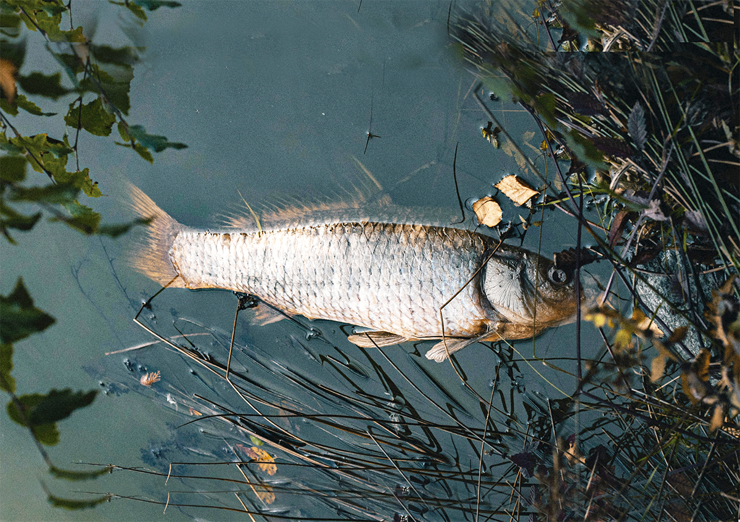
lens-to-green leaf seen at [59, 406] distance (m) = 0.355
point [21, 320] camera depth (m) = 0.342
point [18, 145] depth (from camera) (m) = 0.488
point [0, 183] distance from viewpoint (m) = 0.358
